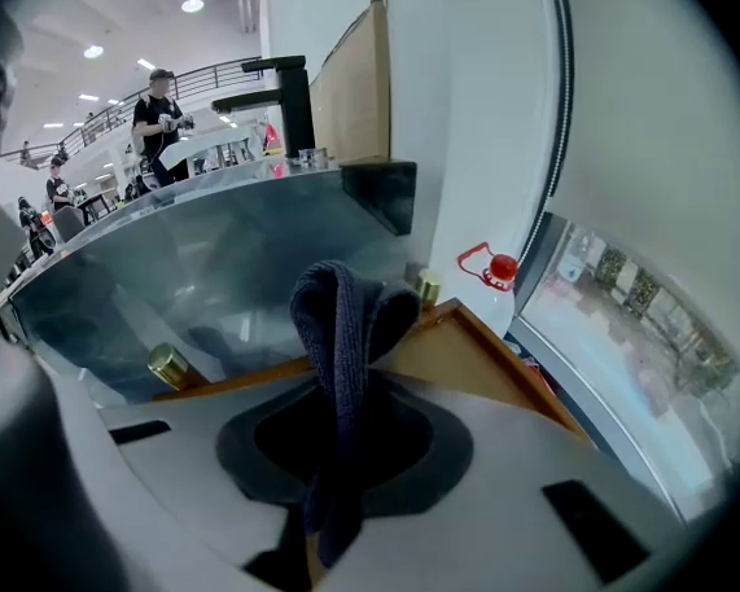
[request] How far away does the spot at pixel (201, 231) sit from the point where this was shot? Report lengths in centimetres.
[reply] 9.5 cm
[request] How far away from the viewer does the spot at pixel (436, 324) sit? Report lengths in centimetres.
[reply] 19.1 cm
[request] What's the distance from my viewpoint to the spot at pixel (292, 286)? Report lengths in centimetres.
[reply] 15.2 cm
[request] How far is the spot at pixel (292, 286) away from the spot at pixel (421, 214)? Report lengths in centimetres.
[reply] 15.2 cm
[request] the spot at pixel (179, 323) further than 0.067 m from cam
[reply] Yes
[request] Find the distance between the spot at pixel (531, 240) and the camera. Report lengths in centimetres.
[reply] 28.6 cm
